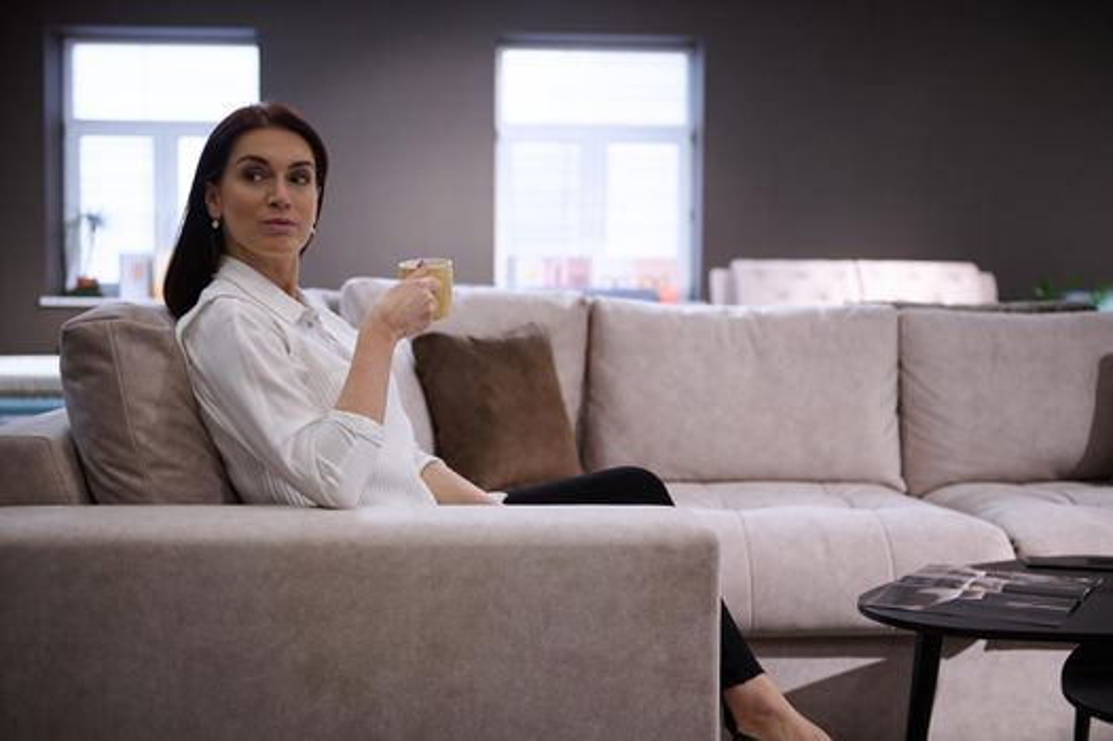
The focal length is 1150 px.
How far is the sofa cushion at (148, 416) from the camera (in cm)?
145.4
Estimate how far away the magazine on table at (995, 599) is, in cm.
172.9
